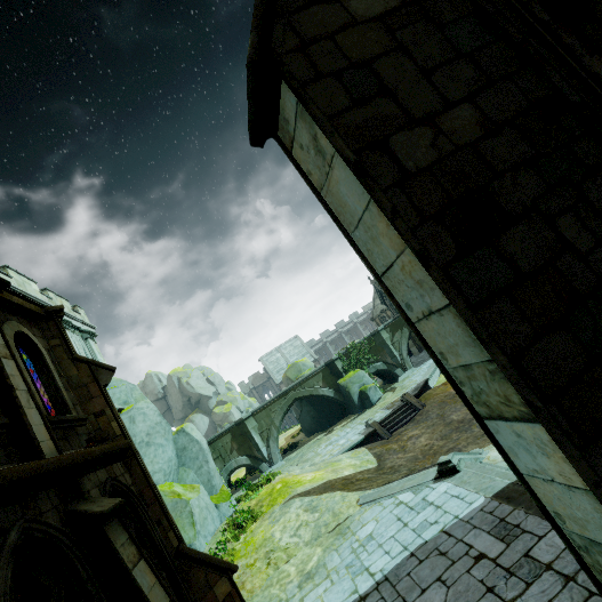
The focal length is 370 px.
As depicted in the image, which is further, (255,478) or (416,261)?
(255,478)

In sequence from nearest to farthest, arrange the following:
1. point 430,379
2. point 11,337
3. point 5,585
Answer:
point 5,585
point 11,337
point 430,379

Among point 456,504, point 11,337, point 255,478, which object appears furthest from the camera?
point 255,478

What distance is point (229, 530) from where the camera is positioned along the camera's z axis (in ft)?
53.5

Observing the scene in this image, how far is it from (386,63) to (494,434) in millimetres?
3784

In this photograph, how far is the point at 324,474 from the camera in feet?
60.0

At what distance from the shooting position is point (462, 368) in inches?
137

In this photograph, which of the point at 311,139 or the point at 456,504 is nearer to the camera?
the point at 311,139

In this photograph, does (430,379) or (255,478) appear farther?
(255,478)

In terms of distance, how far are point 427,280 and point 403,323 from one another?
3302 centimetres

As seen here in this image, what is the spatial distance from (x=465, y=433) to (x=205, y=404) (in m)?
52.0

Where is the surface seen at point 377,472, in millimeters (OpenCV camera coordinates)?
(3592, 8043, 17151)

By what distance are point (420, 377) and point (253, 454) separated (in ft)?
49.3

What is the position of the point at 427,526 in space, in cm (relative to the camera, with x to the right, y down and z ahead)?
(328, 583, 948)

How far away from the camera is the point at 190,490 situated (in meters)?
18.0

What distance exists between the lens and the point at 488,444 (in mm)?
13821

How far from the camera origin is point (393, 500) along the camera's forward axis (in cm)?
1197

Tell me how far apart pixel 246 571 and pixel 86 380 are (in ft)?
31.6

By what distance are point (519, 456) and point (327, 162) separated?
3.33m

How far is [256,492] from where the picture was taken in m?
19.4

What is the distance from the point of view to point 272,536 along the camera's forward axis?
1407 centimetres

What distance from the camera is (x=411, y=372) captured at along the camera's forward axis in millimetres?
33077

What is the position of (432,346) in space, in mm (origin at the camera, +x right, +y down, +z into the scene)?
(1339, 467, 3741)
